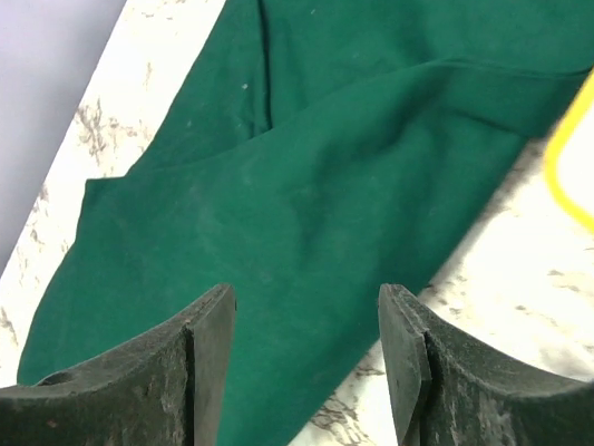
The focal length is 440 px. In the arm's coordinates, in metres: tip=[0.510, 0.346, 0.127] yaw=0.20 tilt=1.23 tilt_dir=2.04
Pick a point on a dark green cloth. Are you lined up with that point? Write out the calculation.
Dark green cloth: pixel (358, 106)
Where the gripper would land if lowered vertically: (427, 312)
Gap right in the image ~ -0.005 m
Gap up in the image ~ 0.096 m
Image right, in the arm's axes = (cos(yaw), sin(yaw)) = (cos(0.20), sin(0.20)) = (0.980, 0.199)
Image up, in the arm's axes = (-sin(yaw), cos(yaw)) = (-0.199, 0.980)
Move = gap right * image right + gap up * image up = -0.005 * (0.980, 0.199) + 0.096 * (-0.199, 0.980) = (-0.024, 0.093) m
New position = tip + move = (0.510, 0.346) + (-0.024, 0.093) = (0.486, 0.439) m
Distance to move = sqrt((-0.024)**2 + 0.093**2) = 0.096 m
Lined up (within 0.02 m)? 0.096 >= 0.02, so no
